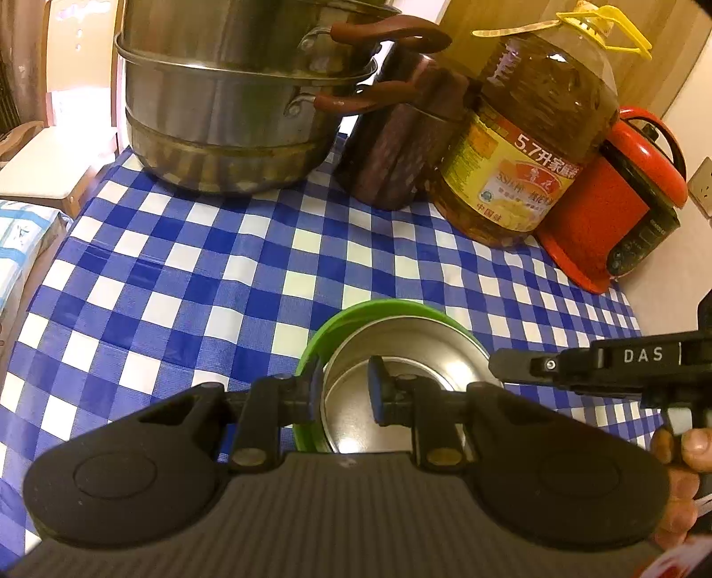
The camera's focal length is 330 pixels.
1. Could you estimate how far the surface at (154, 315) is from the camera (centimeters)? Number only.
22.7
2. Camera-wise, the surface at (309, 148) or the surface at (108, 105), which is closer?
surface at (309, 148)
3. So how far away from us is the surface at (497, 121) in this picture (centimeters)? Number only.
29.8
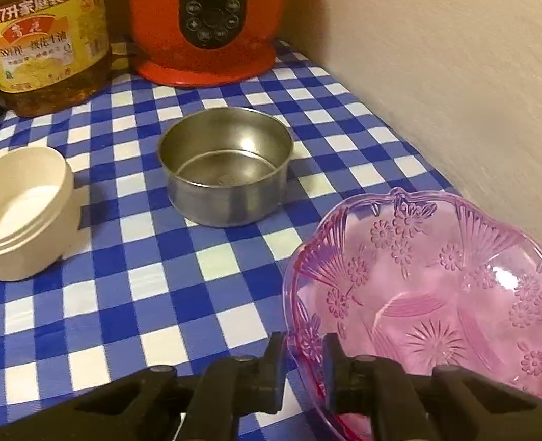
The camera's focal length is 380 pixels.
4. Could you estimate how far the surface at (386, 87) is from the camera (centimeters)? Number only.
42.8
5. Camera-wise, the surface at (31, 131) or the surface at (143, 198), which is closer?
surface at (143, 198)
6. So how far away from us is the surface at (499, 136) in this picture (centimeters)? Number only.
30.1
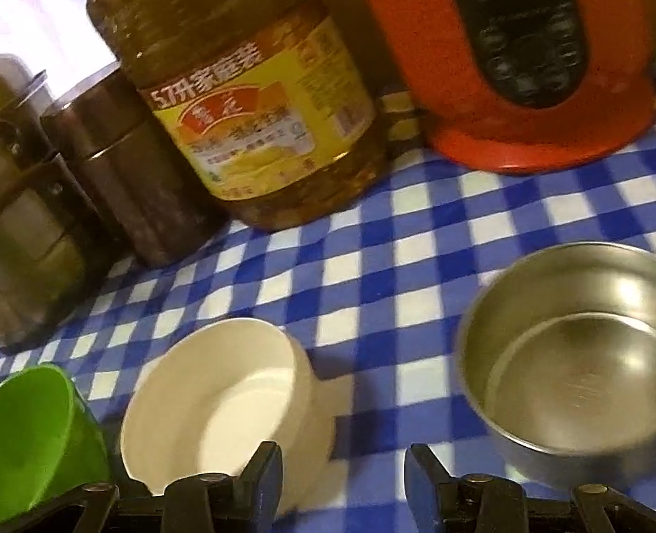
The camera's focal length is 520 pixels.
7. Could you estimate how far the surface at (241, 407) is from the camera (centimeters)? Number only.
30.6
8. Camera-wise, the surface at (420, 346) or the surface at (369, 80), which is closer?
surface at (420, 346)
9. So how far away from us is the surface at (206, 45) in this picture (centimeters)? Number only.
33.5
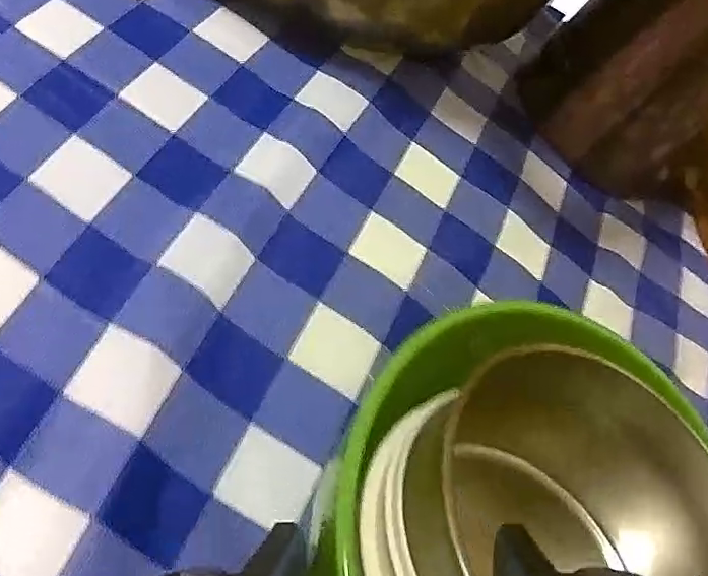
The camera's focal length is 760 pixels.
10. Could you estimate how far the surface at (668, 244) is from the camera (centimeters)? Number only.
40.3
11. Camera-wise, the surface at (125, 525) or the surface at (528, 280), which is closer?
surface at (125, 525)
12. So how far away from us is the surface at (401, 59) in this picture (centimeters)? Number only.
37.4
